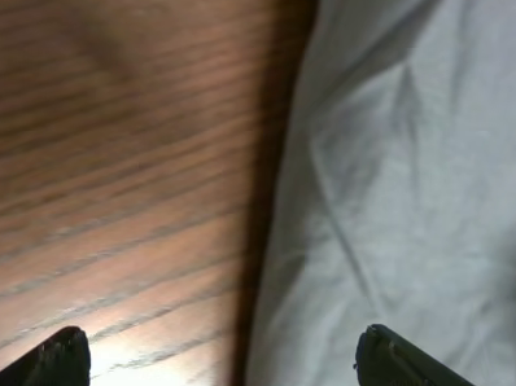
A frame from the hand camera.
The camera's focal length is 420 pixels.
I'm trying to aim at the grey fabric near (468,57) — tell me the sideways and up/down shift. Report lengths in millimetres.
Right by 136 millimeters and up by 41 millimeters
What's the along-axis gap between the gripper tips and the grey fabric near (468,57) in millimetres?
172 millimeters
